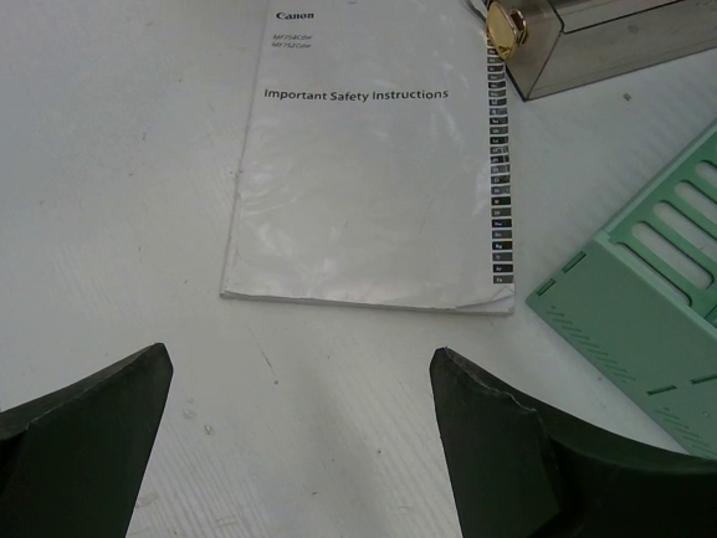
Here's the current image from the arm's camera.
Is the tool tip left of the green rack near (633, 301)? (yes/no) Yes
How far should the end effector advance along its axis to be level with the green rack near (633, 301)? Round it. Roughly 0.07 m.
